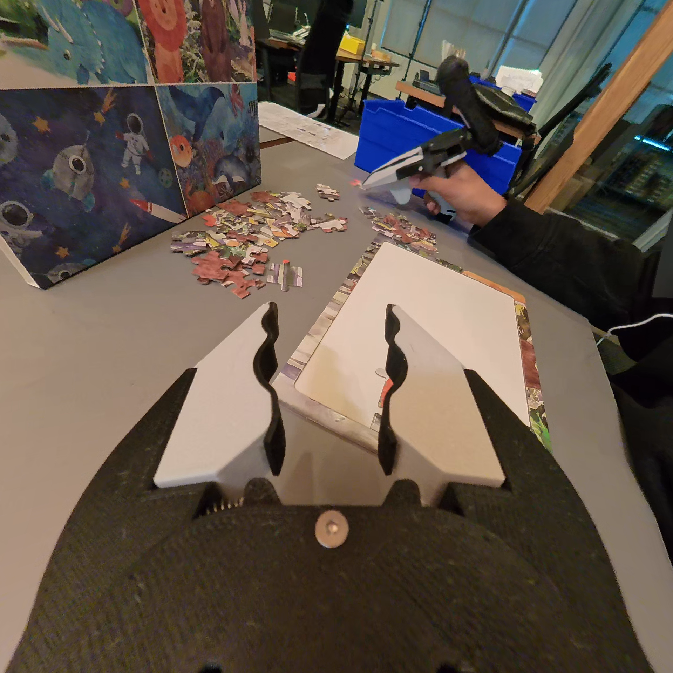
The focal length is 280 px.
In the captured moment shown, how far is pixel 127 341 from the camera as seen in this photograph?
0.195 metres

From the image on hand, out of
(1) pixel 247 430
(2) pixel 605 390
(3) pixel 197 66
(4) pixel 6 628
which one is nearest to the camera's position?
(1) pixel 247 430

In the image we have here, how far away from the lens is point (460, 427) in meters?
0.073

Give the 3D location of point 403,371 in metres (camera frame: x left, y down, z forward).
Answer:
(-0.023, 0.012, 0.098)

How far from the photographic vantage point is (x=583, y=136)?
2062 mm

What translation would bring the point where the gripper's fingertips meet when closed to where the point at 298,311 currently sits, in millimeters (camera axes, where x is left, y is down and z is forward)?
(34, -8, 104)

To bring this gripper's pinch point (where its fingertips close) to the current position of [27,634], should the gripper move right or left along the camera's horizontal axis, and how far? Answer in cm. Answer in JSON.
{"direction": "left", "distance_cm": 11.7}

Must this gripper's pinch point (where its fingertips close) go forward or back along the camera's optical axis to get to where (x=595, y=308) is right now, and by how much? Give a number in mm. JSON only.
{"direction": "forward", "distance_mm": 213}

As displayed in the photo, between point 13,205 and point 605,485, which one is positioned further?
point 605,485

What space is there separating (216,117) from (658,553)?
0.519m

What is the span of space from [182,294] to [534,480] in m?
0.252

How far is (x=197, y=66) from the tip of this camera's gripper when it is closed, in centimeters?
28.6

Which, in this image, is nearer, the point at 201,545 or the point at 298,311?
the point at 201,545

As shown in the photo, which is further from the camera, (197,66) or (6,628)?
(197,66)

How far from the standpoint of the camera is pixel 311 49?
66.62 inches

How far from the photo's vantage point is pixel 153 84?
22.9 cm

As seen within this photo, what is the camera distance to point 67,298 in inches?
8.07

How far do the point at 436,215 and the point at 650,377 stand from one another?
0.357 m

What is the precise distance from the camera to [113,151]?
218 millimetres

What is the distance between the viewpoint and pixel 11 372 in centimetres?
16.4

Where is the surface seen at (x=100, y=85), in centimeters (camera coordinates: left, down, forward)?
(16.4, -17.5, 19.7)

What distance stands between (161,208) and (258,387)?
0.899 feet

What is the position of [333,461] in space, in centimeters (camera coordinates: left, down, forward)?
(0.2, 7.8, 17.6)

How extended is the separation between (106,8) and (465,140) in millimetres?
381

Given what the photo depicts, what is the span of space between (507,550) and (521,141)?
6.301ft

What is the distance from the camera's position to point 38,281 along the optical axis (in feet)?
0.651

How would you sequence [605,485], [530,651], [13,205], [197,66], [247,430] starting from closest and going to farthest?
[530,651]
[247,430]
[13,205]
[605,485]
[197,66]
